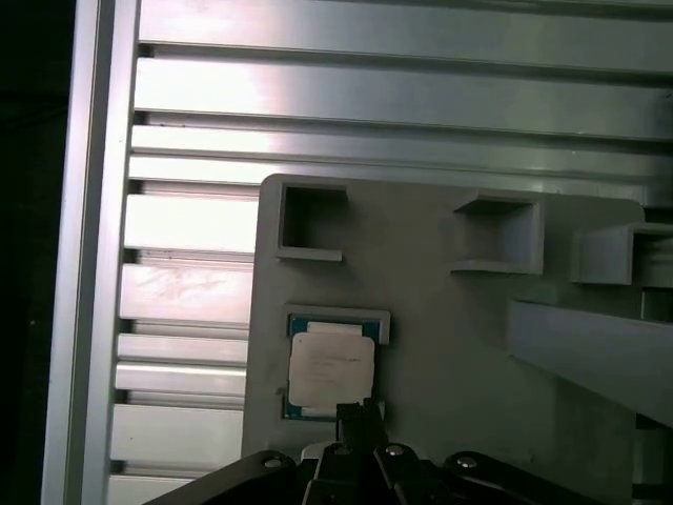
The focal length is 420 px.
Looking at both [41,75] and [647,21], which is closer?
[647,21]

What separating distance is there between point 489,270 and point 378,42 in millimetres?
147

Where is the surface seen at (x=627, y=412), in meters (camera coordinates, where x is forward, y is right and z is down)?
(0.231, 0.164, 0.087)

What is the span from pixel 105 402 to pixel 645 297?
31.3 centimetres

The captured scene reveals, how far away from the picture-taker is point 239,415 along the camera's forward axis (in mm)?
233

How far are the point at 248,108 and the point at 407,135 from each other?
9.3cm

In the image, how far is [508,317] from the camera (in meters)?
0.230

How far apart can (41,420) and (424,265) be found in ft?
4.046

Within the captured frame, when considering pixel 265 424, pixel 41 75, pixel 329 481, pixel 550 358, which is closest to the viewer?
pixel 329 481

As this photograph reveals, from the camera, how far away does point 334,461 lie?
10.7 centimetres

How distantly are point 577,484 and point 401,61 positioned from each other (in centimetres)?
25.9

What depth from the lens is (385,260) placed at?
0.230m

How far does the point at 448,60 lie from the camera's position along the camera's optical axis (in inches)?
9.51

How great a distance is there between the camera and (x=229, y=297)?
0.775 feet

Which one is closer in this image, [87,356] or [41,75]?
[87,356]

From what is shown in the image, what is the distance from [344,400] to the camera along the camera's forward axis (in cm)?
21.5

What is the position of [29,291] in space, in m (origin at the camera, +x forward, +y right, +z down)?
(1.068, -0.788, 0.091)

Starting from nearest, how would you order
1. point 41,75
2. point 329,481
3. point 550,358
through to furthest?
point 329,481
point 550,358
point 41,75

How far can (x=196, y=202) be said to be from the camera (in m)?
0.238

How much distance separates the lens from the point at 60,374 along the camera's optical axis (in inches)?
9.16

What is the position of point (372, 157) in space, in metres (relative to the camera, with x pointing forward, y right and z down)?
(0.240, 0.022, -0.057)

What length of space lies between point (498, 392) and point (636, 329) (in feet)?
0.362

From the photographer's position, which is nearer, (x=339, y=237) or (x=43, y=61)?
(x=339, y=237)
